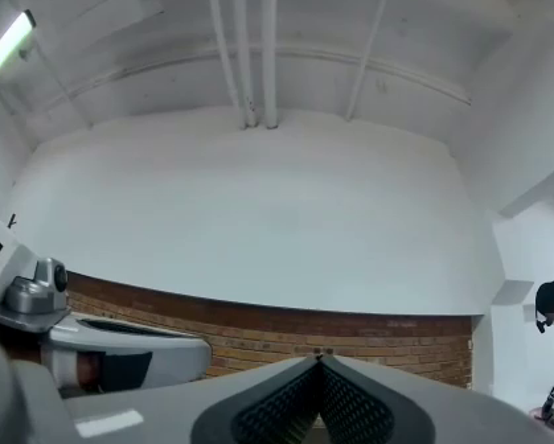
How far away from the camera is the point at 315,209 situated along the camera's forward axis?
48.04 inches

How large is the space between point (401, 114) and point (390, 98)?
191 millimetres

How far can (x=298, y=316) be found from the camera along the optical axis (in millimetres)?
1051

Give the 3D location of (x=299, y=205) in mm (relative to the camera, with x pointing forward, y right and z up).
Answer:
(1240, 135, 104)

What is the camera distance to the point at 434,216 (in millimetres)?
1158

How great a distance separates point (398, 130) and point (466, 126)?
2.100ft

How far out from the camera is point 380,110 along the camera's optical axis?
1551 mm

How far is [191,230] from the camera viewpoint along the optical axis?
1.213 metres

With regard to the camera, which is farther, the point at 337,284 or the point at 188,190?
the point at 188,190

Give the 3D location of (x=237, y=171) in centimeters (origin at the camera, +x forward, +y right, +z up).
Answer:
(140.7, -27.5, 35.0)

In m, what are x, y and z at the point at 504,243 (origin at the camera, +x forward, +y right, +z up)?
(0.796, 1.477, -0.070)

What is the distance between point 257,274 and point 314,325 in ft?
1.436

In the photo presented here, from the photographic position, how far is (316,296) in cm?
96.8

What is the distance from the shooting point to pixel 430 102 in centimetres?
132.1

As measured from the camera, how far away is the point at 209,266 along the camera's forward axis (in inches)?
43.15

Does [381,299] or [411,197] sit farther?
[411,197]

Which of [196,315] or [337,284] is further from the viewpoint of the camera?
[196,315]

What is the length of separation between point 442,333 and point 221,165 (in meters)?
1.917

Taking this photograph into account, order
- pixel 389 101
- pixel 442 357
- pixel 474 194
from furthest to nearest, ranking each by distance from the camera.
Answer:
pixel 389 101
pixel 474 194
pixel 442 357

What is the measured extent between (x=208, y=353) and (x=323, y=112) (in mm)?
1978

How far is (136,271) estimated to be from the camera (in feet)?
3.671

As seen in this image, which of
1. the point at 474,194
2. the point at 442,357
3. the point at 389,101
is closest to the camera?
the point at 442,357

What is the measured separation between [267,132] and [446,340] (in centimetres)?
201.9
